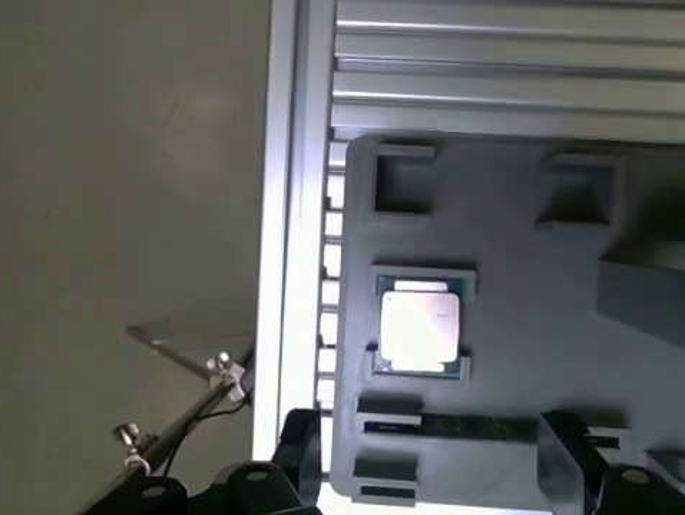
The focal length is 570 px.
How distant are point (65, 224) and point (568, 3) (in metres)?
1.155

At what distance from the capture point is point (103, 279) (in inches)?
47.54

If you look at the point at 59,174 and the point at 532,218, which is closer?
the point at 532,218

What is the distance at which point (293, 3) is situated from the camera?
12.54 inches

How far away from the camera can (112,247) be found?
1.204m

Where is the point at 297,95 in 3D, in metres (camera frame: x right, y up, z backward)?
(-0.026, 0.093, -0.325)

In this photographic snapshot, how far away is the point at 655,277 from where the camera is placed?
8.96 inches

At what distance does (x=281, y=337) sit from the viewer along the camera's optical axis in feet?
1.084

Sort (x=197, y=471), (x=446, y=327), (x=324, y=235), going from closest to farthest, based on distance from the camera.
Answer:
(x=446, y=327) < (x=324, y=235) < (x=197, y=471)

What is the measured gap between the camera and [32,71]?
121.2 centimetres

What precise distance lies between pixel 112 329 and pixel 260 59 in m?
0.642

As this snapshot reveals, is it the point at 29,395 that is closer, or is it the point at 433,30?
the point at 433,30

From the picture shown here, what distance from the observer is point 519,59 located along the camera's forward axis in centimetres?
30.9

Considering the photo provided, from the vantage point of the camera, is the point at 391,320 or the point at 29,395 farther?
the point at 29,395

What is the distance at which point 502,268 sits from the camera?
308mm

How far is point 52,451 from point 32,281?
0.367 m

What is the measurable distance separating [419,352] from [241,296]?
91.2 centimetres

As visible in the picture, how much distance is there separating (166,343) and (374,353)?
0.975 m

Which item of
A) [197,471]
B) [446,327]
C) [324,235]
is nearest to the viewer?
[446,327]

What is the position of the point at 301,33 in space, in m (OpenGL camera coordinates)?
(-0.023, 0.127, -0.322)

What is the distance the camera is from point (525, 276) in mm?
307

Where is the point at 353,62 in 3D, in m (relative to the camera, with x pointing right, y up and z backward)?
(0.006, 0.111, -0.321)

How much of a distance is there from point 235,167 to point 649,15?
955mm
